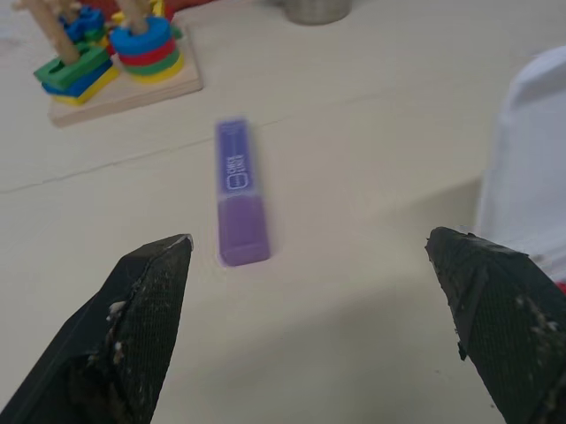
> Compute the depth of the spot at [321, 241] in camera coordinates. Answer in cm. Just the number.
19.0
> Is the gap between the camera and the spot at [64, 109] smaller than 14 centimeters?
No
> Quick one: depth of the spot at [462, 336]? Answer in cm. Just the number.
8.4
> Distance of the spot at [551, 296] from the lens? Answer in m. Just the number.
0.063
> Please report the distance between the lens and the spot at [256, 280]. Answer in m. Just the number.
0.178
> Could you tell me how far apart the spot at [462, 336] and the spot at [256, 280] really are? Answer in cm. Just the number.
11.0
